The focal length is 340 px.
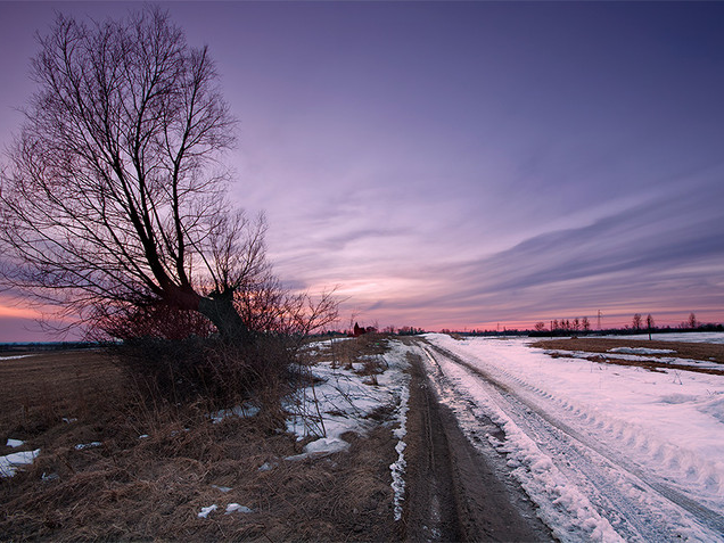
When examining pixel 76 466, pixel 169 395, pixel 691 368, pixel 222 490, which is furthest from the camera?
pixel 691 368

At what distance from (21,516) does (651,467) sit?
25.1ft

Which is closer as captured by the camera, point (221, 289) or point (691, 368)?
point (221, 289)

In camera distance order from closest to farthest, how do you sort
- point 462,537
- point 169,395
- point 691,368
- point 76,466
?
point 462,537
point 76,466
point 169,395
point 691,368

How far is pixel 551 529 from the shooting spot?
3084mm

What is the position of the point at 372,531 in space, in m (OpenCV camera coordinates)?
(0.10, 2.44, 3.18)

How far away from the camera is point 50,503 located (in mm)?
3910

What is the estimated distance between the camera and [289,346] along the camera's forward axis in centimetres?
889

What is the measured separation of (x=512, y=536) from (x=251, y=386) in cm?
626

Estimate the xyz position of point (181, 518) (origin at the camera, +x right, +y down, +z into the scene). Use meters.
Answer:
(-1.84, 2.53, 3.50)

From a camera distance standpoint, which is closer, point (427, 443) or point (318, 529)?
point (318, 529)

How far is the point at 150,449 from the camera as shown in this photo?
5543 mm

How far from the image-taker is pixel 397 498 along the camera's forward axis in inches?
148

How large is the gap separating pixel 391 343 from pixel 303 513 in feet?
97.8

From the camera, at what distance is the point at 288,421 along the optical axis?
6.62m

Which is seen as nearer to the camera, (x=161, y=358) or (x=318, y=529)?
(x=318, y=529)

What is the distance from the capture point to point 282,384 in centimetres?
746

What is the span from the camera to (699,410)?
680 centimetres

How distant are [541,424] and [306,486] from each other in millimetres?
4723

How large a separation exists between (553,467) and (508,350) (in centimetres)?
2279

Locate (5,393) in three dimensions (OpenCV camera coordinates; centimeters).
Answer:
(-1283, 442, 1253)

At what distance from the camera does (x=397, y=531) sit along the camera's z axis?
3159mm

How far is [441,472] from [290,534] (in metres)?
2.11
